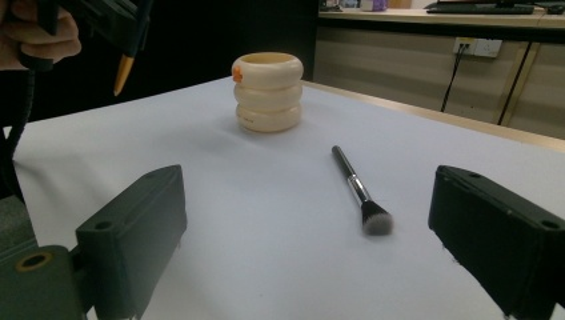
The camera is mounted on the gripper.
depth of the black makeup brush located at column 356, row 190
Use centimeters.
~28.8 centimeters
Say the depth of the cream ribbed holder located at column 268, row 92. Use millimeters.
~396 millimeters
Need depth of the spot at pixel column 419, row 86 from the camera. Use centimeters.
~146.4 centimeters
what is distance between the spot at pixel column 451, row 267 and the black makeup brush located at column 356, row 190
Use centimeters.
~10.3 centimeters
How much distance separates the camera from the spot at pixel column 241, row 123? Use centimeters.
~43.5 centimeters
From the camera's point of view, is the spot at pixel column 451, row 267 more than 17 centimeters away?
Yes
